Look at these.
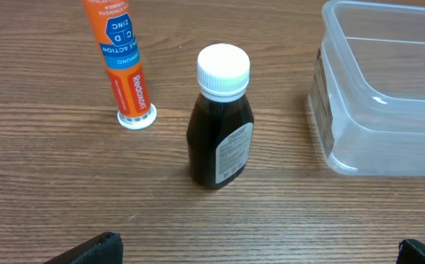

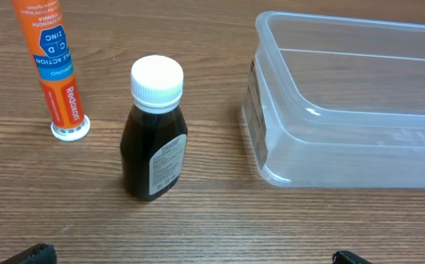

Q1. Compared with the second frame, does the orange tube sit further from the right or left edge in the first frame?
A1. left

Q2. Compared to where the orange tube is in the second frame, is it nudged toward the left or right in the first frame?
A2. right

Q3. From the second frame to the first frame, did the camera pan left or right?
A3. left

